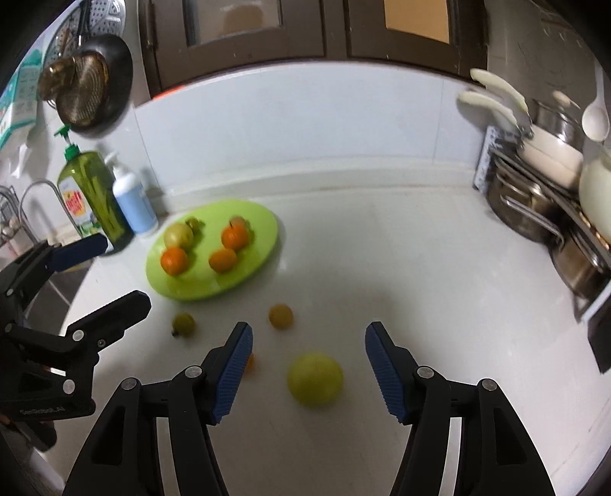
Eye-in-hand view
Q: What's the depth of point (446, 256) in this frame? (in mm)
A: Estimated at 305 millimetres.
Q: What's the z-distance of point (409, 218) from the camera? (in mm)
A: Looks like 373 millimetres.
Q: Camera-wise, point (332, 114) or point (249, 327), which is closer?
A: Point (249, 327) sits closer.
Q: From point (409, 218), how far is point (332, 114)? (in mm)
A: The distance is about 228 millimetres.
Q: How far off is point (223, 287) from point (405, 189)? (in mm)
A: The distance is about 394 millimetres.
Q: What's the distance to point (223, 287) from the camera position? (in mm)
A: 268 millimetres from the camera.
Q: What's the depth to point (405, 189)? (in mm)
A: 442 millimetres.
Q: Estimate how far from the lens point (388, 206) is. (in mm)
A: I'd estimate 399 millimetres.
